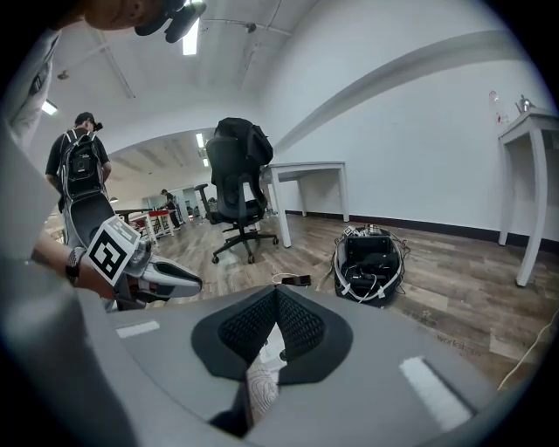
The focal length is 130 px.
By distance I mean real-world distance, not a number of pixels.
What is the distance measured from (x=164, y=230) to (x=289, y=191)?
169.07 inches

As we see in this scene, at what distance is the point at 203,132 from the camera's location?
2.31m

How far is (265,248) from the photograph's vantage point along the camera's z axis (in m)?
1.31

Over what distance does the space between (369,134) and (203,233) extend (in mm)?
3349

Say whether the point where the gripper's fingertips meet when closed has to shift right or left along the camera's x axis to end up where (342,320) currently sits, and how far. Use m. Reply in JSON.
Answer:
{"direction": "right", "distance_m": 0.039}

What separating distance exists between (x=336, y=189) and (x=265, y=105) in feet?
7.94

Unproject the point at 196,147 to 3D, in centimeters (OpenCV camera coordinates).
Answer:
(-333.9, -301.8, 442.3)

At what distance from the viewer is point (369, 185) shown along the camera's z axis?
125.1cm

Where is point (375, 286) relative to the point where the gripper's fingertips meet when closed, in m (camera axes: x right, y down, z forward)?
(0.382, 0.202, 0.307)

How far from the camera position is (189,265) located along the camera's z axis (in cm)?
116.9

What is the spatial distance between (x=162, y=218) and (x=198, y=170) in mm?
2663

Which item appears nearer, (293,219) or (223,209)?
(223,209)

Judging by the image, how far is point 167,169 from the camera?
4490 mm

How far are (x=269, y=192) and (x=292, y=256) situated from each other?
2.70m

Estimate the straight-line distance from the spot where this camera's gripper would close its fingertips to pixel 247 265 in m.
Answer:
1.00

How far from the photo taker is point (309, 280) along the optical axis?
0.69 m

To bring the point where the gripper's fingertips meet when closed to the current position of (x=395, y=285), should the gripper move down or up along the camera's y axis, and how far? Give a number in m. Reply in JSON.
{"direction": "down", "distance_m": 0.217}

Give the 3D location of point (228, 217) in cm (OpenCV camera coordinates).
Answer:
(-40.2, -2.8, 102.0)

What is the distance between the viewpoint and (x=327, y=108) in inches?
51.74

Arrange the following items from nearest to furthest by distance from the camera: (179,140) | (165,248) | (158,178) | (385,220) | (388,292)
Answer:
(388,292), (385,220), (165,248), (179,140), (158,178)

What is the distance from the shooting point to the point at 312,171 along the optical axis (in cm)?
167.6

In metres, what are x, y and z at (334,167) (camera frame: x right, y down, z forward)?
(0.663, -0.637, 1.413)

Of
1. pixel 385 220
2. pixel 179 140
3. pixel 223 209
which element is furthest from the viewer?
pixel 179 140

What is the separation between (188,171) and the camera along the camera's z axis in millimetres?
4971

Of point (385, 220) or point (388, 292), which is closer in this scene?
point (388, 292)

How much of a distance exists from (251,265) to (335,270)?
26.47 inches
